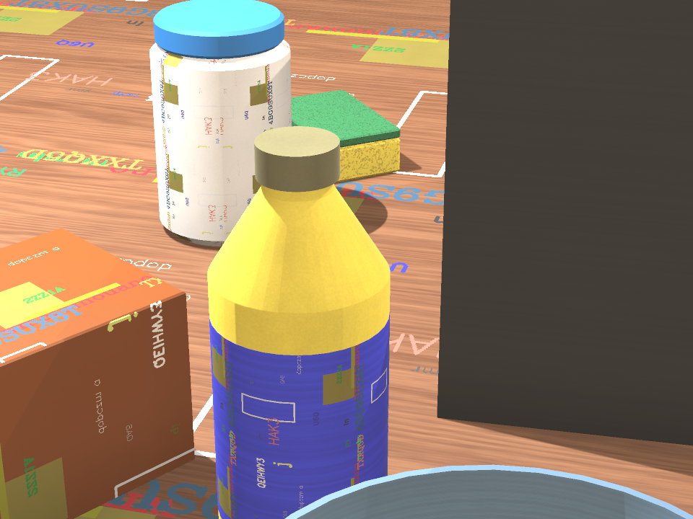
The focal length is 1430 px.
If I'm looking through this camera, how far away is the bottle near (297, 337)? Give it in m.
0.496
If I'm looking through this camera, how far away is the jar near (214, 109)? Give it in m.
0.773
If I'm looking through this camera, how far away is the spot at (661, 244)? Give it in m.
0.591
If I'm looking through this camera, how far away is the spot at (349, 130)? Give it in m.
0.901
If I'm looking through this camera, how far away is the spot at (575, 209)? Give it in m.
0.592
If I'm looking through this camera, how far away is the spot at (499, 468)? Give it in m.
0.481
